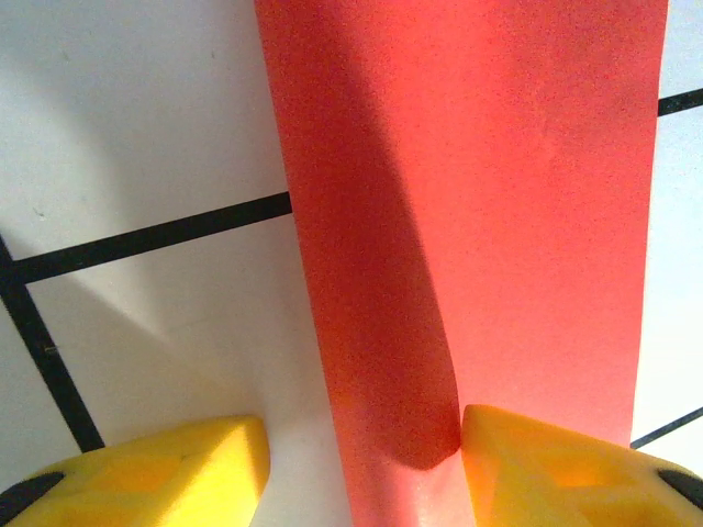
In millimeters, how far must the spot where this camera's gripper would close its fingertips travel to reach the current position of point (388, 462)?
14

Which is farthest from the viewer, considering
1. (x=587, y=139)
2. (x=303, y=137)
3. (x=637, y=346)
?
(x=637, y=346)

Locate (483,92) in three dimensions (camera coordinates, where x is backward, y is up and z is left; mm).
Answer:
(-82, 33, -26)

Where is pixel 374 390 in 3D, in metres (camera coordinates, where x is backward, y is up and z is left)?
(-0.093, -0.027, -0.005)

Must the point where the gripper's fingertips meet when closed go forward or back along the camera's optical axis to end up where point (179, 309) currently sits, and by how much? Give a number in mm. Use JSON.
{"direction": "back", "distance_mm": 17}

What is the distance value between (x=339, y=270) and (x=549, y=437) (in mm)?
47

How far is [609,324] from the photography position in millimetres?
113

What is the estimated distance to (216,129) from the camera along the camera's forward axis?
2.76 inches

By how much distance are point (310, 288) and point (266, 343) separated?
1.4cm

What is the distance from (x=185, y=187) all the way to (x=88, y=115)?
1.7 centimetres

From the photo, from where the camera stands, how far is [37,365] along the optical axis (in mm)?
71

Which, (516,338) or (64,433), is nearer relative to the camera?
(64,433)

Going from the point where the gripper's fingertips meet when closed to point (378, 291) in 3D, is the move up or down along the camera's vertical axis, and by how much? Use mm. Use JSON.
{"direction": "up", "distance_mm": 29}

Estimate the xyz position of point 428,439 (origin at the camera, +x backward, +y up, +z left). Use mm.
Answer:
(-100, -40, -18)

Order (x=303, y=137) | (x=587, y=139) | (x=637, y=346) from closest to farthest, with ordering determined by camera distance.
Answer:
(x=303, y=137)
(x=587, y=139)
(x=637, y=346)

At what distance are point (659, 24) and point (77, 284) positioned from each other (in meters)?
0.12

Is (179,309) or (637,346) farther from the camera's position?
(637,346)

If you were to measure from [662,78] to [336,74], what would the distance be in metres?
0.08

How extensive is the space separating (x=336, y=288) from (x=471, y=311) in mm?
33

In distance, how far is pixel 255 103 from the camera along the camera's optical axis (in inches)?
2.79

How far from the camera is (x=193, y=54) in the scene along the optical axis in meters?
0.07

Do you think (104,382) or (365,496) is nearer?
(104,382)

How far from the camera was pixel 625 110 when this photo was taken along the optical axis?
0.311 ft

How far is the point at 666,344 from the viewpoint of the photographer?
12.3 centimetres

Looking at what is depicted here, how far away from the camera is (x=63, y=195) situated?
0.07 m

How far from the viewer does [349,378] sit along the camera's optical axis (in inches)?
3.57

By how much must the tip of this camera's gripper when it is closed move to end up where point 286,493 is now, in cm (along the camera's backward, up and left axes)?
(-0.1, -1.6, 1.5)
